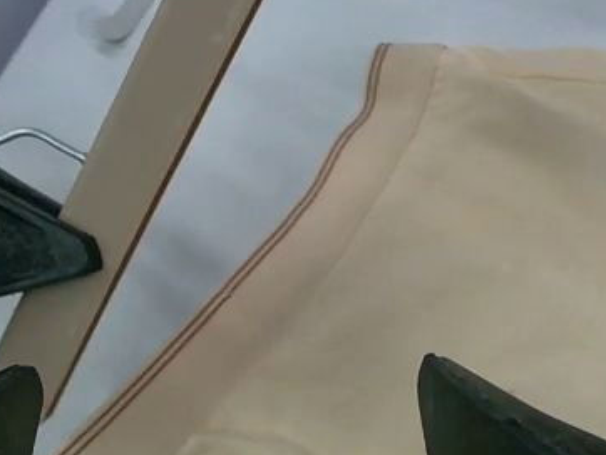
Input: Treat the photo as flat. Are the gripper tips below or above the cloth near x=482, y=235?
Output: below
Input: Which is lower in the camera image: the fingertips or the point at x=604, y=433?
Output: the point at x=604, y=433
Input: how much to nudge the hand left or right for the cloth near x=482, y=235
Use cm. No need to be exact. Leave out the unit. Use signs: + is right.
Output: 11
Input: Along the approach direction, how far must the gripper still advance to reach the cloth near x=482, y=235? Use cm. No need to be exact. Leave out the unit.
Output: 12
